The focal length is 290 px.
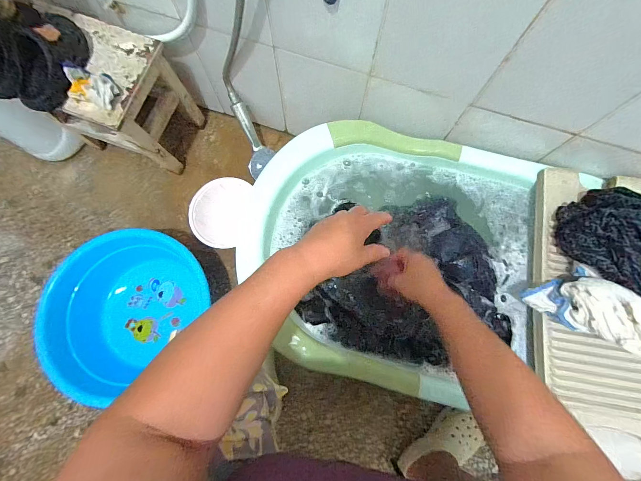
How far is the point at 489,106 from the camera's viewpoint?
0.537 m

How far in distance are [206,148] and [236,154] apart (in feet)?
0.292

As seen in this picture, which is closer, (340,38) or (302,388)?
(340,38)

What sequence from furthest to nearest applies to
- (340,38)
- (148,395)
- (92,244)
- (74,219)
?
(74,219) → (92,244) → (340,38) → (148,395)

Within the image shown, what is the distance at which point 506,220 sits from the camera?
61.9cm

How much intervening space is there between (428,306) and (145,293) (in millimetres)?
717

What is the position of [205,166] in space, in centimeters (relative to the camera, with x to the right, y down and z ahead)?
(-33.1, -21.1, 84.0)

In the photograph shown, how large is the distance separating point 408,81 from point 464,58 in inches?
3.97

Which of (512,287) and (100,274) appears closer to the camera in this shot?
(512,287)

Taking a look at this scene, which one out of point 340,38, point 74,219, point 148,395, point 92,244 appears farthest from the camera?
point 74,219

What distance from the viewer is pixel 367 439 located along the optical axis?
707 millimetres

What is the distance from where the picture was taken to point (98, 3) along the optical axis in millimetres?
620

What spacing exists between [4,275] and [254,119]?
2.604 ft

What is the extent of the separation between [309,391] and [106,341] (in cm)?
51.8

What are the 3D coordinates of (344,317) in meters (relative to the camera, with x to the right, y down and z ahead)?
(0.048, 0.154, 0.583)

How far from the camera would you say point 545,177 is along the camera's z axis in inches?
22.77

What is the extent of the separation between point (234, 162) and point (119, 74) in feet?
1.057

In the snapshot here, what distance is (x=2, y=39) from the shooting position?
1.772 ft

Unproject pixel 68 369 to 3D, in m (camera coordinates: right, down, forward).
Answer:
(-0.569, 0.292, 0.661)

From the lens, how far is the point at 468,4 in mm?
410

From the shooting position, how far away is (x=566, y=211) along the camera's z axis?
1.748ft

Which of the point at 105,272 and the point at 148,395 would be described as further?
the point at 105,272

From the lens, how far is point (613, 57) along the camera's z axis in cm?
42.1
